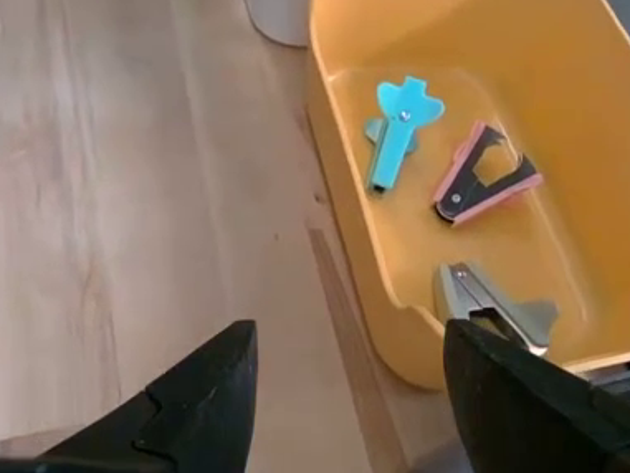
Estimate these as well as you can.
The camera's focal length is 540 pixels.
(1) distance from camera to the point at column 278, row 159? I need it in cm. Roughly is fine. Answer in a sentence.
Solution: From where the picture was taken, the point at column 278, row 159 is about 27 centimetres away.
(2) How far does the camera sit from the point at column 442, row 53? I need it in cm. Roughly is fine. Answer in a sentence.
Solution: From the viewpoint of this photo, the point at column 442, row 53 is 31 centimetres away.
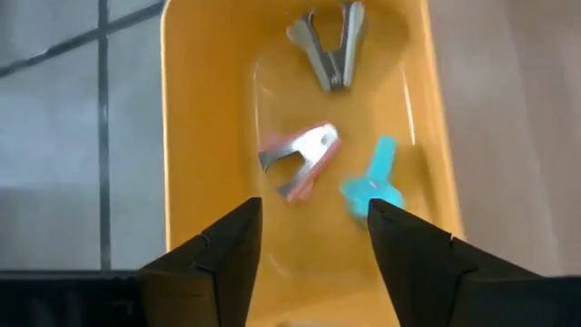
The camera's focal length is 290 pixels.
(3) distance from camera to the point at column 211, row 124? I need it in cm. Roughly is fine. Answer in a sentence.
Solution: From where the picture was taken, the point at column 211, row 124 is about 19 centimetres away.
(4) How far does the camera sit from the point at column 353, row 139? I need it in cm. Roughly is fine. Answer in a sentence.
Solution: From the viewpoint of this photo, the point at column 353, row 139 is 19 centimetres away.
